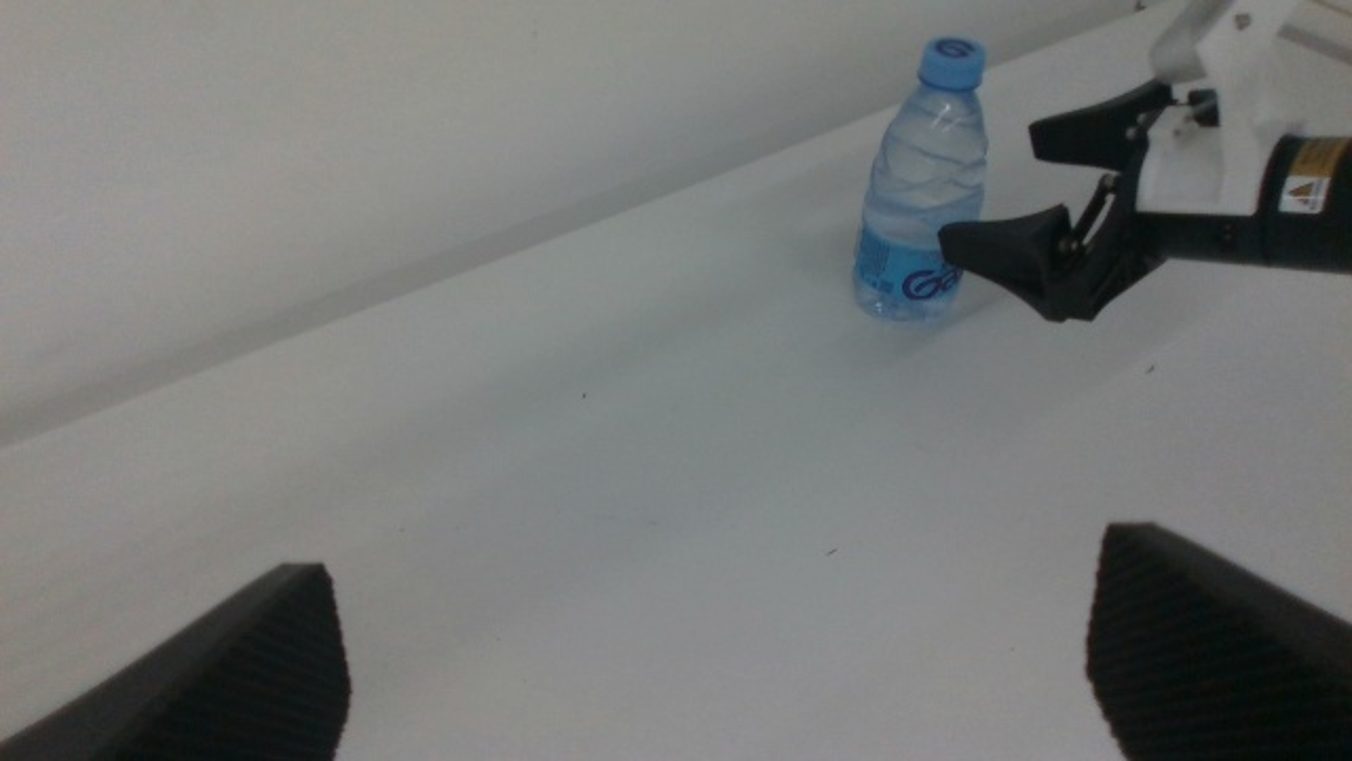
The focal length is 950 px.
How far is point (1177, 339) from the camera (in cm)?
57.6
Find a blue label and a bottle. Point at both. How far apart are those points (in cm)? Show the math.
Blue label: pixel (909, 273), depth ~ 55.3 cm
Bottle: pixel (926, 182), depth ~ 51.2 cm
Gap in the image plane ~ 4.4 cm
Depth gap = 55.3 - 51.2 = 4.1 cm
Total distance = sqrt(gap in the image plane**2 + depth gap**2) = sqrt(4.4**2 + 4.1**2) = 6.0 cm
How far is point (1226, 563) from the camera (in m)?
0.097
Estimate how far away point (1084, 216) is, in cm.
47.0
